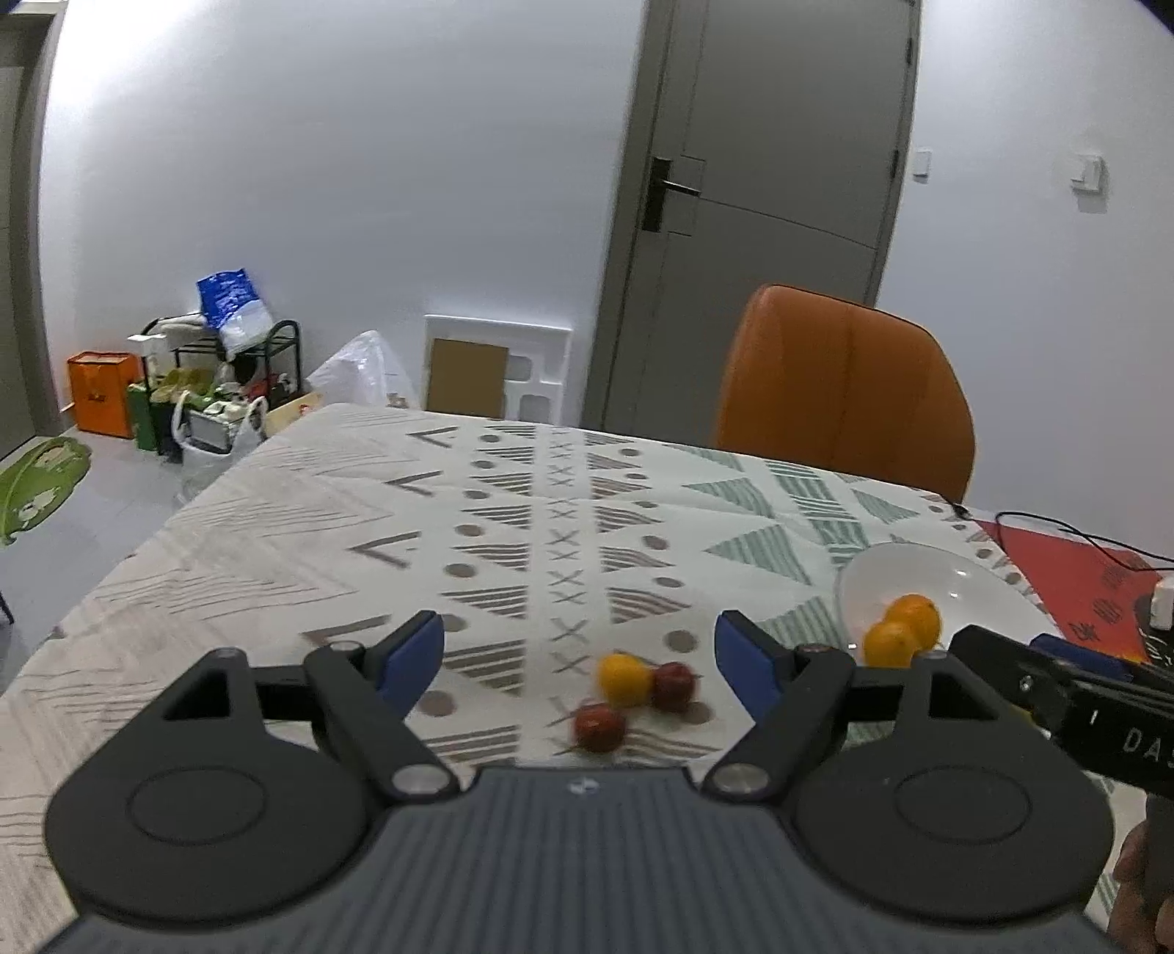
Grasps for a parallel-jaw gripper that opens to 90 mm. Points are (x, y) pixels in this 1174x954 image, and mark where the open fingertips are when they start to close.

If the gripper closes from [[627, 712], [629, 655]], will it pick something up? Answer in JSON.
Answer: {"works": true}

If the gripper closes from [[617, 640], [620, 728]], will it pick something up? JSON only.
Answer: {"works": false, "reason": "blocked"}

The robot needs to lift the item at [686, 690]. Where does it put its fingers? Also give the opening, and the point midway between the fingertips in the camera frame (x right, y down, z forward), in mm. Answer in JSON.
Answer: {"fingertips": [[641, 716], [646, 658]], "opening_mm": 39, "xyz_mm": [30, 96, 256]}

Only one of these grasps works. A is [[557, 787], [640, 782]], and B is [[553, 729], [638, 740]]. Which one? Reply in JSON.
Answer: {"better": "B", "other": "misses"}

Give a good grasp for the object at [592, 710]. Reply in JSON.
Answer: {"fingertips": [[547, 731], [643, 744]]}

